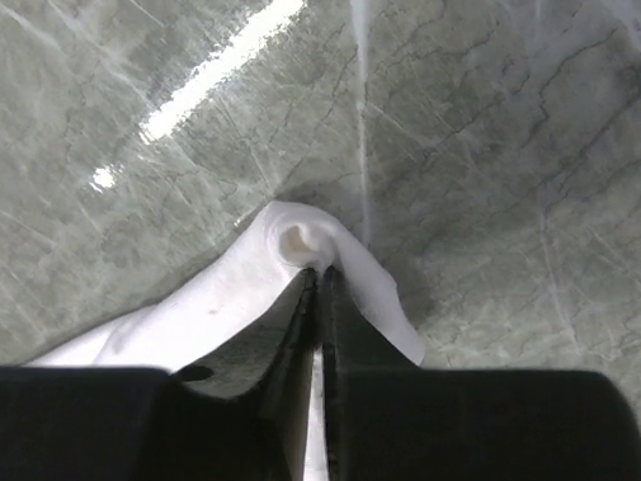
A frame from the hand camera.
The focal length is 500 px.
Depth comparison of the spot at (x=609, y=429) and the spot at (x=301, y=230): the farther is the spot at (x=301, y=230).
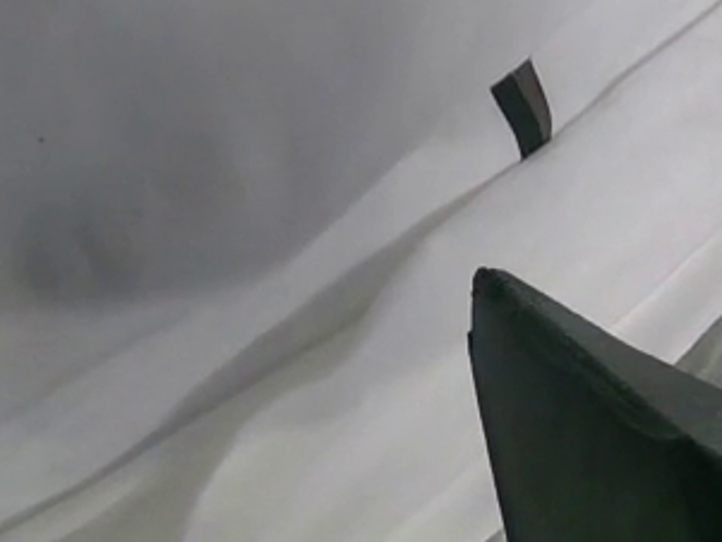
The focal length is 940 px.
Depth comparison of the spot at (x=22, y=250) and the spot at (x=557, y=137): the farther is the spot at (x=557, y=137).
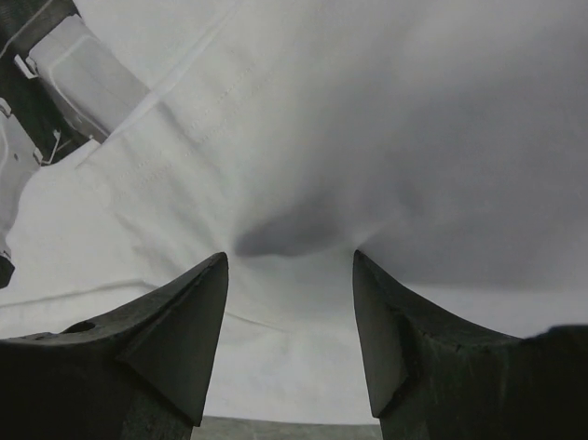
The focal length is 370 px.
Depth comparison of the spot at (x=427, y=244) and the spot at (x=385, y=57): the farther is the spot at (x=427, y=244).
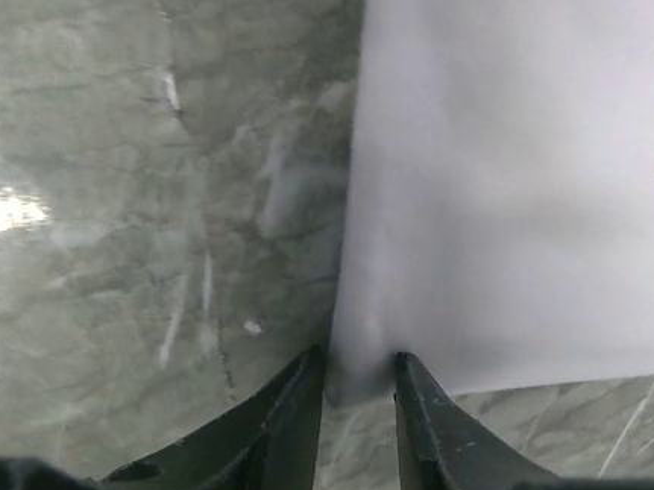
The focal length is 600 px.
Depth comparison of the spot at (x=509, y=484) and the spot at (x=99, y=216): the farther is the spot at (x=99, y=216).
